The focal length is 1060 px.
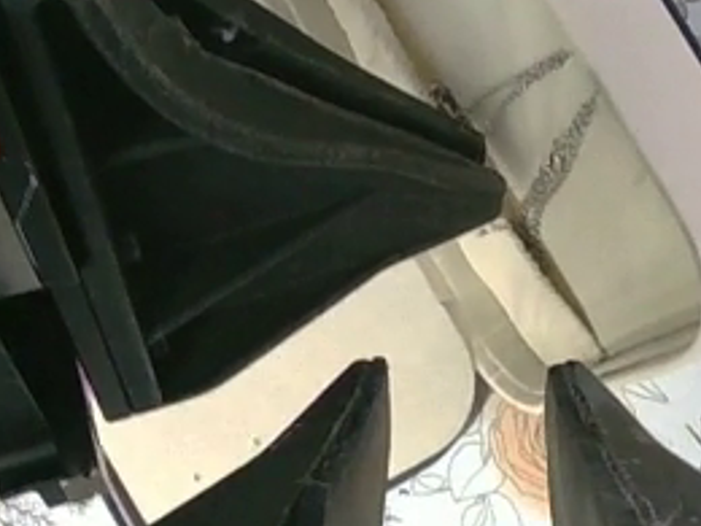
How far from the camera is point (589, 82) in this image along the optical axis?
18.3 cm

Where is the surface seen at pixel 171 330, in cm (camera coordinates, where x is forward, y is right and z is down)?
(17.7, -2.9, 1.1)

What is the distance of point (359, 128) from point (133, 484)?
148 millimetres

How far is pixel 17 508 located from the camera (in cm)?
34.1

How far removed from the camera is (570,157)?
201 millimetres

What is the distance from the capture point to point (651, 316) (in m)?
0.199

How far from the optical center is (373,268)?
0.208 meters

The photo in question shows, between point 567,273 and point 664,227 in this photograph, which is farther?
point 567,273

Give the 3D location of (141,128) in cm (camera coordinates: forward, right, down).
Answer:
(14.5, -2.8, -1.8)

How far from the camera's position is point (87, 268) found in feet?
0.498

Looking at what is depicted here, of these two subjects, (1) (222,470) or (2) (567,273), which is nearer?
(2) (567,273)

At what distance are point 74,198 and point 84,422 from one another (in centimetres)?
5.0

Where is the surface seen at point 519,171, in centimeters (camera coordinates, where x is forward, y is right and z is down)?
(22.2, 3.6, -1.9)

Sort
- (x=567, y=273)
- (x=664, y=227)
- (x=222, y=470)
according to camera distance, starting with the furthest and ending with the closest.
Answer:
1. (x=222, y=470)
2. (x=567, y=273)
3. (x=664, y=227)

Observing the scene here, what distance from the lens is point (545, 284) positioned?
225mm

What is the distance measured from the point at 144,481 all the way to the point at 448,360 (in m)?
0.091

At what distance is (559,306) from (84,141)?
0.119 metres

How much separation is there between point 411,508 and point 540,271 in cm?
9.9

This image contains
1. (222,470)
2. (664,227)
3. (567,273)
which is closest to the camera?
(664,227)

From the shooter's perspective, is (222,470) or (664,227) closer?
(664,227)

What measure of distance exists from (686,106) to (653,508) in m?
0.090

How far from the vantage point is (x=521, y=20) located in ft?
0.633

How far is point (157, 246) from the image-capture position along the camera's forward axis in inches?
6.81
